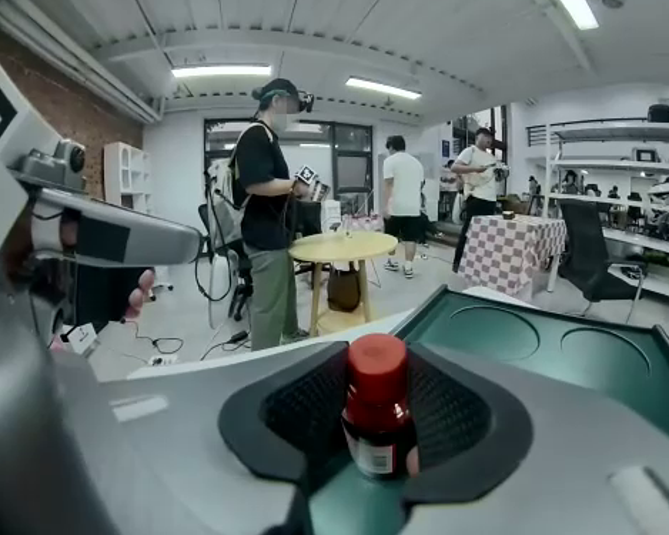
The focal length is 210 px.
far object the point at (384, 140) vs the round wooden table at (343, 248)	The point at (384, 140)
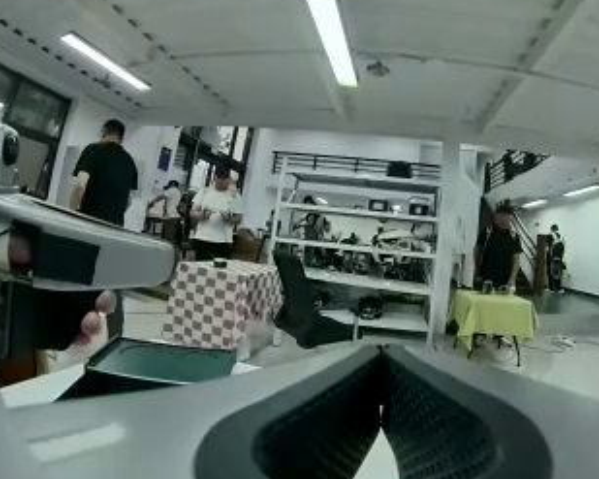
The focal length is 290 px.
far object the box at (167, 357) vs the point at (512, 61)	The point at (512, 61)
